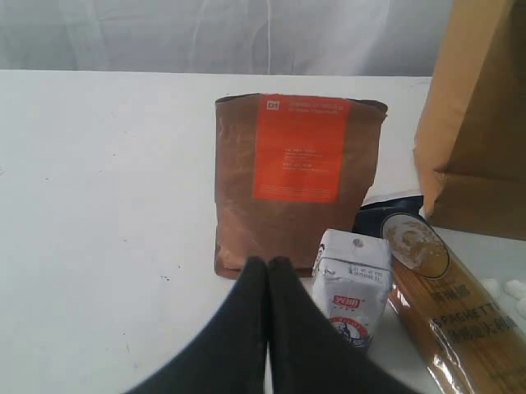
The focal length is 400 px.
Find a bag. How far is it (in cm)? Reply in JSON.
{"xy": [297, 156], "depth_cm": 30.2}
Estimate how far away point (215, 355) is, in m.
0.070
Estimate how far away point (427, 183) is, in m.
0.426
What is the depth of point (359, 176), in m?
0.311
